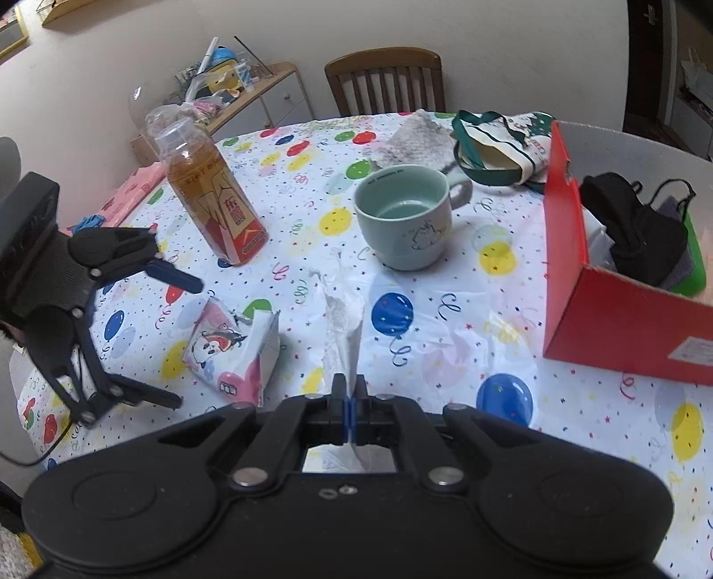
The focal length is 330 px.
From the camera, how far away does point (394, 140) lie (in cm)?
41.6

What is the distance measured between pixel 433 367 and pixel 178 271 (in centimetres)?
22.5

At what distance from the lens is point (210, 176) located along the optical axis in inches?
12.10

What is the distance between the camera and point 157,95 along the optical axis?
2.631 feet

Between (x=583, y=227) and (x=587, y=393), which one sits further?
(x=587, y=393)

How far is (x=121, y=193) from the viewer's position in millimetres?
740

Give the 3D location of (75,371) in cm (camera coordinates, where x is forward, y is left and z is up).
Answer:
(15.4, 17.5, -4.3)

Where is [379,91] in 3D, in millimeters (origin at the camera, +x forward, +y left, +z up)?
(1083, -113, 810)

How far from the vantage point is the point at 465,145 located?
1.216 ft

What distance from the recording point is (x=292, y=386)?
27.3cm

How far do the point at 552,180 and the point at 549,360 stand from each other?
0.176 metres

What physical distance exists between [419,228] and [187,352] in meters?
0.233

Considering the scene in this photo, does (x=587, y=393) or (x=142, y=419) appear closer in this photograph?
(x=587, y=393)

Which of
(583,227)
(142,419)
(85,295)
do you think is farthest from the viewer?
(142,419)

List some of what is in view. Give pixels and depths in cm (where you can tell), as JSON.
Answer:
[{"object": "grey cloth", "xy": [419, 138], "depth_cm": 40.7}, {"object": "white tissue", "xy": [343, 325]}, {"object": "pale green mug", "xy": [406, 218], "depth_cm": 25.3}, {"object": "wooden chair", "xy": [386, 80], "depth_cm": 103.2}, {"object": "tea bottle", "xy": [214, 196], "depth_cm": 32.2}, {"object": "green-strapped bag", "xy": [499, 143], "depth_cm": 34.5}]

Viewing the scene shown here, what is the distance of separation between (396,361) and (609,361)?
17.4 cm

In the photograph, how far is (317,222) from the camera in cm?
40.2

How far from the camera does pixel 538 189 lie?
0.337 m
